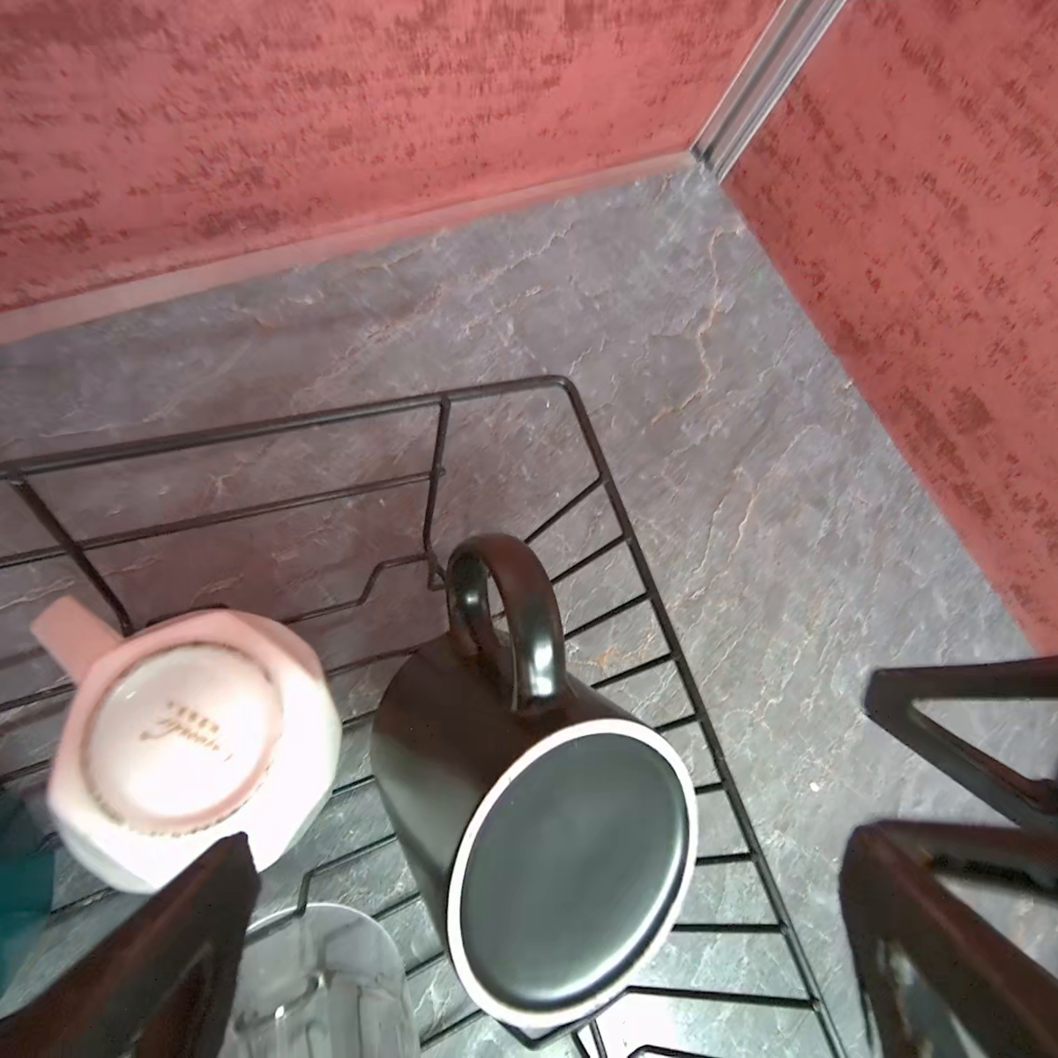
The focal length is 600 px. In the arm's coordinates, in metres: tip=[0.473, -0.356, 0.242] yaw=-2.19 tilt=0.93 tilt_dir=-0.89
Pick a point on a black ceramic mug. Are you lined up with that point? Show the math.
Black ceramic mug: pixel (539, 795)
Spot straight below the gripper: (452, 846)
Error right in the image ≈ 0.022 m
Error up in the image ≈ 0.011 m
Image right, in the arm's axes = (cos(yaw), sin(yaw)) = (cos(-2.19), sin(-2.19)) = (-0.580, -0.814)
Image up, in the arm's axes = (-sin(yaw), cos(yaw)) = (0.814, -0.580)
Move = error right × image right + error up × image up = 0.022 × (-0.580, -0.814) + 0.011 × (0.814, -0.580) = (-0.004, -0.024) m
Target = tip + move = (0.473, -0.356) + (-0.004, -0.024) = (0.469, -0.380) m
Distance to move = √((-0.004)² + (-0.024)²) = 0.024 m
Lined up (within 0.02 m)? 0.024 ≥ 0.02, so no
